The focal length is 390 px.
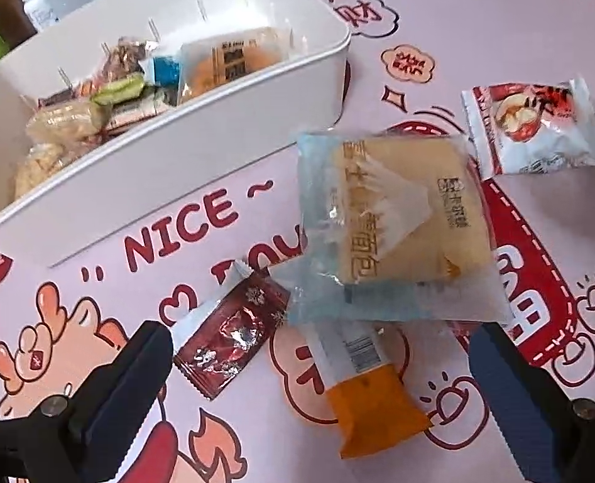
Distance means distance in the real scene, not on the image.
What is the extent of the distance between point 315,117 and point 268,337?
6.26 inches

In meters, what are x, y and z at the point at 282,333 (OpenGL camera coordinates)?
(-0.010, -0.057, -0.238)

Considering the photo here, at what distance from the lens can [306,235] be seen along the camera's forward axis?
0.231 m

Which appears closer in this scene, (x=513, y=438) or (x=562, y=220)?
(x=513, y=438)

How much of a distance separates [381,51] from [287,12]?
0.321 feet

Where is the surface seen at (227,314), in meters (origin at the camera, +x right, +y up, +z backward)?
(-0.042, -0.045, -0.229)

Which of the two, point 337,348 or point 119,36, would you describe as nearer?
point 337,348

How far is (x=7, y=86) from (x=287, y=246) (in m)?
0.363

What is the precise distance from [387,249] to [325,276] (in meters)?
0.038

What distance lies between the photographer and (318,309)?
8.26 inches

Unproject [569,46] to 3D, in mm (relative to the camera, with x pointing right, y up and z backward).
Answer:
(309, 219, -318)

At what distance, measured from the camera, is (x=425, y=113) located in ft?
0.968

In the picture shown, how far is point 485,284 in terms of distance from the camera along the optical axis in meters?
0.206

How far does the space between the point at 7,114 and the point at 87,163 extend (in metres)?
0.220

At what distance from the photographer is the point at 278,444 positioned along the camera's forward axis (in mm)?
209

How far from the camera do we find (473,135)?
0.913 feet

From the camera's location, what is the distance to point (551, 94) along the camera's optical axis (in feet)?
0.765

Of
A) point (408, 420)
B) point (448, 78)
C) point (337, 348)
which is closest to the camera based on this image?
point (408, 420)

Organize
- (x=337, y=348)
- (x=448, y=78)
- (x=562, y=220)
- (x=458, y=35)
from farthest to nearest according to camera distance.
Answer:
(x=458, y=35), (x=448, y=78), (x=562, y=220), (x=337, y=348)

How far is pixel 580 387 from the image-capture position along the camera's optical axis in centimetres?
19.2

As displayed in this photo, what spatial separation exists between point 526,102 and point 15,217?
37.1cm

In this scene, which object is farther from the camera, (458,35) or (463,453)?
(458,35)

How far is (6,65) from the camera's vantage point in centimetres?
30.2
